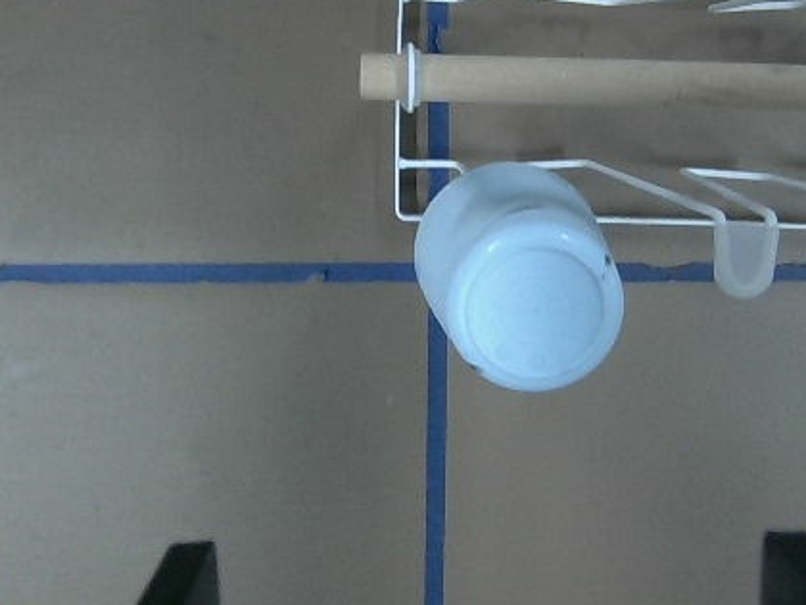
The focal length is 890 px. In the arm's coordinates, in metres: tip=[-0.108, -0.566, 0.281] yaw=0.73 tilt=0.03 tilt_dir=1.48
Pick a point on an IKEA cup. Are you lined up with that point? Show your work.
IKEA cup: at (519, 279)
Going straight down, the gripper lands at: (431, 300)
Error right in the image ≈ 0.022 m
Error up in the image ≈ 0.032 m
Image right, in the arm's axes = (cos(yaw), sin(yaw)) = (cos(0.73), sin(0.73)) = (0.745, 0.667)
Image up, in the arm's axes = (-sin(yaw), cos(yaw)) = (-0.667, 0.745)
Move = error right * image right + error up * image up = 0.022 * (0.745, 0.667) + 0.032 * (-0.667, 0.745) = (-0.005, 0.039) m
New position = tip + move = (-0.108, -0.566) + (-0.005, 0.039) = (-0.113, -0.527) m
Length of the move = sqrt((-0.005)^2 + 0.039^2) = 0.039 m
Lined up (within 0.02 m)? 0.039 >= 0.02, so no
